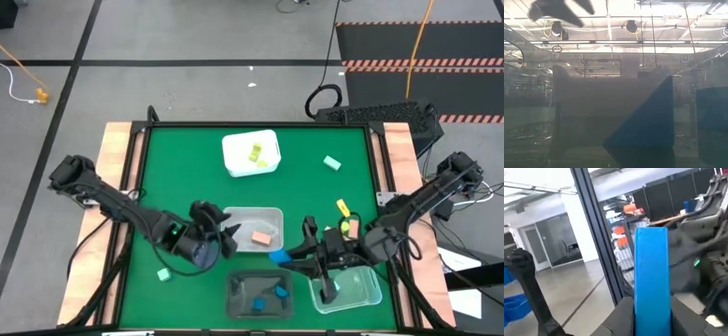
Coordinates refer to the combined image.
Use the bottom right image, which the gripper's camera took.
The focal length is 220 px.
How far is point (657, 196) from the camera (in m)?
4.066
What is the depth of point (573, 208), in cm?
528.5
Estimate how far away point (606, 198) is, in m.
4.673
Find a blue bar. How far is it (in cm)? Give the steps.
Pixel: (650, 304)
Opposite edges: (634, 308), (670, 307)
Apparent size = √((670 − 634)² + (308 − 307)²) = 36 px
Actual size ≈ 1.4 cm
Distance = focal length × actual size ÷ apparent size = 220 × 1.4 ÷ 36 = 8.6 cm
